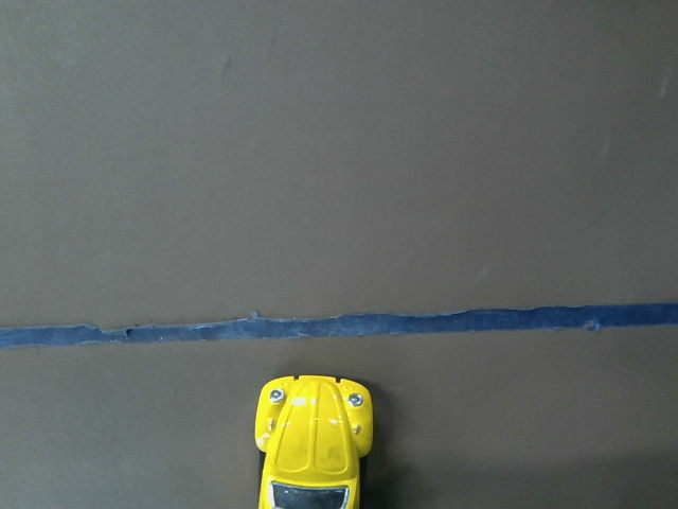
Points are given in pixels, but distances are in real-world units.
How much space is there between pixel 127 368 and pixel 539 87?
0.678 feet

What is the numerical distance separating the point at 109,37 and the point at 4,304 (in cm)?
12.0

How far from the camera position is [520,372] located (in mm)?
212

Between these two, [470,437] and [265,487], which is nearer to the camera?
[265,487]

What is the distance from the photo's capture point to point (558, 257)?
20.5cm

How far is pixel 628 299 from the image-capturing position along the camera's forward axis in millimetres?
207

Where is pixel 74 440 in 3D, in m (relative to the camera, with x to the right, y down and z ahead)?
(-0.118, 0.081, 0.219)

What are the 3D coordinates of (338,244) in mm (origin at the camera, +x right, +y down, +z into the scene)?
(0, -5, 204)

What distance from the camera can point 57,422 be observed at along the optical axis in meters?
0.22

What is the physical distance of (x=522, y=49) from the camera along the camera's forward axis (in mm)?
192

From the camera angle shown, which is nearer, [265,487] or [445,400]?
[265,487]

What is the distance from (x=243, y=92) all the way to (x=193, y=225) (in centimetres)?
5.7

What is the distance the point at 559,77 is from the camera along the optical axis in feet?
0.64

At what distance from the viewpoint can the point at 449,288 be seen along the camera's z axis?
20.7 centimetres

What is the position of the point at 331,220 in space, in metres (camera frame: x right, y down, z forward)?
(-0.003, -0.015, 0.203)

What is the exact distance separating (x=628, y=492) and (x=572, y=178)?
144mm

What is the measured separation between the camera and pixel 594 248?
0.669ft

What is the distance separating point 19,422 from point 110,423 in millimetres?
41

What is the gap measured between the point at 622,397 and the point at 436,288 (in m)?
0.10

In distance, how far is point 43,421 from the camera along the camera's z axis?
217mm
